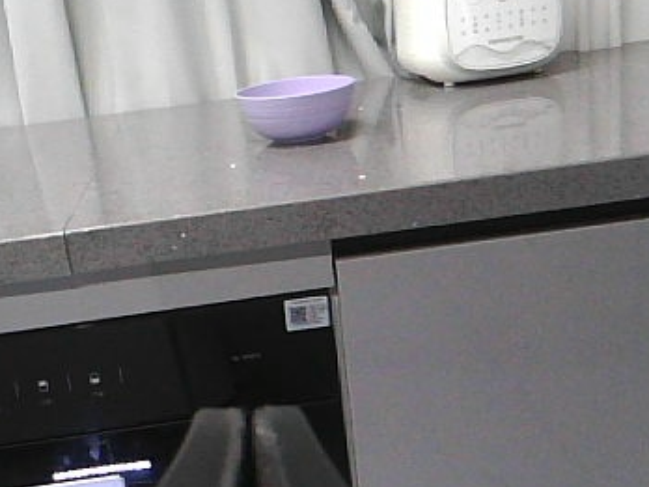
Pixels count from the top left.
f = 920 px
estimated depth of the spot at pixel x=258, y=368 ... 857 millimeters
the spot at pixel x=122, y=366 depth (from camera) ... 840 millimeters
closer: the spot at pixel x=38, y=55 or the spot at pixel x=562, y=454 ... the spot at pixel x=562, y=454
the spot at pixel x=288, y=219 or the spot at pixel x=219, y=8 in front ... the spot at pixel x=288, y=219
